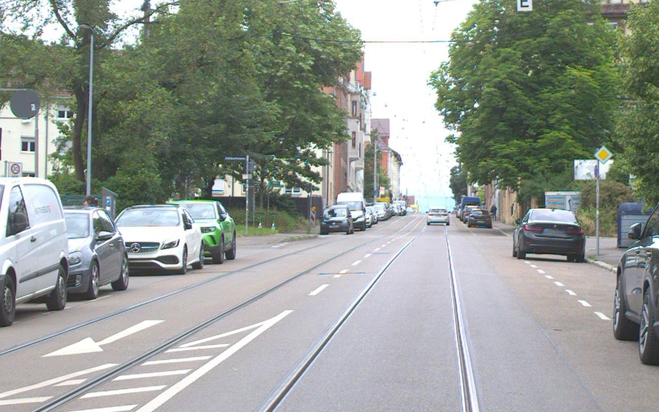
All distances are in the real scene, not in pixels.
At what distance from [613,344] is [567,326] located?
2413 mm

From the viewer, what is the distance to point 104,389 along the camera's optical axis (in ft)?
44.7

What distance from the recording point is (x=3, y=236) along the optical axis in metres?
20.8

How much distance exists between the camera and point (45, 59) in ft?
221

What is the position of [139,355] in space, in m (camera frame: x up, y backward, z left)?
(-1.43, -16.50, 1.84)

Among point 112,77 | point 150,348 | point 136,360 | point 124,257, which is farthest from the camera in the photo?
point 112,77

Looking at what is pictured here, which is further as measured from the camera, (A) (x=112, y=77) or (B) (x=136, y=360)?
(A) (x=112, y=77)

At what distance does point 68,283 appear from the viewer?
23.6 metres

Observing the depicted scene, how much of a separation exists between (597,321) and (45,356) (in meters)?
8.56

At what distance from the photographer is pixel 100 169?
7403 centimetres

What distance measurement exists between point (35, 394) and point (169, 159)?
5662 centimetres

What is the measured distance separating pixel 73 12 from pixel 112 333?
53905 millimetres

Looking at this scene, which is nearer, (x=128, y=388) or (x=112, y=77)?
(x=128, y=388)

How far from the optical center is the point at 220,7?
67.5m

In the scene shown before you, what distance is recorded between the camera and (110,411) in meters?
12.2

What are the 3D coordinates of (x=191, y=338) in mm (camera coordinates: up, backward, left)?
(-1457, -18871, 1522)

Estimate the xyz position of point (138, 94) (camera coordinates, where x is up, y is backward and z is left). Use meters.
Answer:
(4.66, -72.09, 8.07)

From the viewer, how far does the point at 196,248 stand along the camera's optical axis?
35.0 meters

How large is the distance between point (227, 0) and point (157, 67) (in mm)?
6880

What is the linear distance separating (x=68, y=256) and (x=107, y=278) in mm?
3310

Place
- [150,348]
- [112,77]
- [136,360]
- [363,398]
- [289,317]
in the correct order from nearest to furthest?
[363,398] → [136,360] → [150,348] → [289,317] → [112,77]

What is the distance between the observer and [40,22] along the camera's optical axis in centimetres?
7443

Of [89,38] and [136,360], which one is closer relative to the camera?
[136,360]
